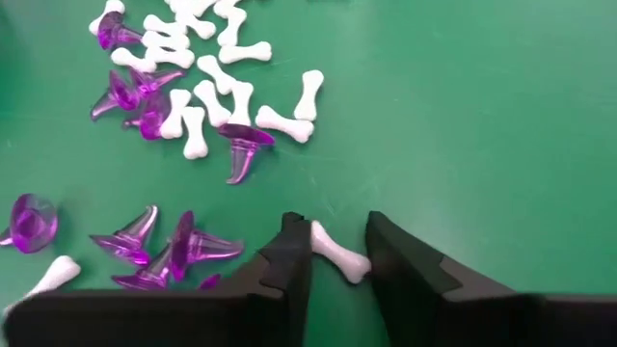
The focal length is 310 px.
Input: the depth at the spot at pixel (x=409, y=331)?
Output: 69 millimeters
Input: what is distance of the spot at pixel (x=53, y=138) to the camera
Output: 119 millimeters
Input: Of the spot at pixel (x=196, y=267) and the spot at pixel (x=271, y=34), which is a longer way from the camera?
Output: the spot at pixel (x=271, y=34)
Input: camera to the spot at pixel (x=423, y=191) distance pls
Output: 95 millimeters
